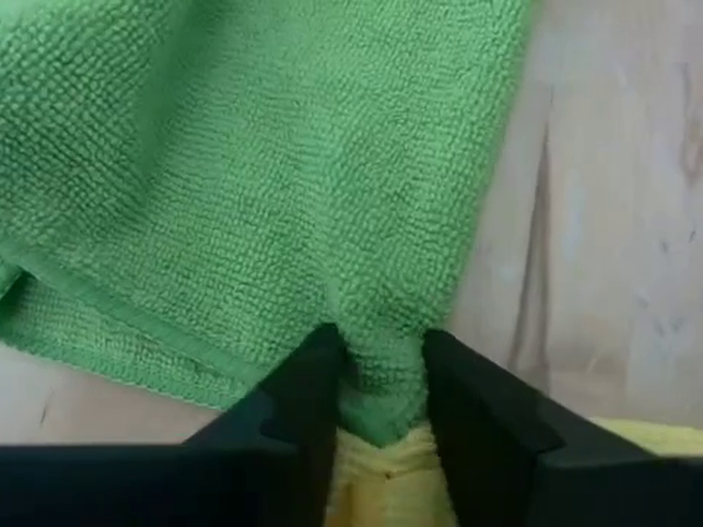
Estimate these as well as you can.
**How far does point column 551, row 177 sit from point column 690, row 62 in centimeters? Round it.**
4

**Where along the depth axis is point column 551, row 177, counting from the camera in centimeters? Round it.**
11

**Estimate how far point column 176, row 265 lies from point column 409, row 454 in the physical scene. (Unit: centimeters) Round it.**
7

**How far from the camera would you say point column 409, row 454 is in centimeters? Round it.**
9

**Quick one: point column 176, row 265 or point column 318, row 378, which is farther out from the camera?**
point column 176, row 265

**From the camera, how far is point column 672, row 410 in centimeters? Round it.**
9

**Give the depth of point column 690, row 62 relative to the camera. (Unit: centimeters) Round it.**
10

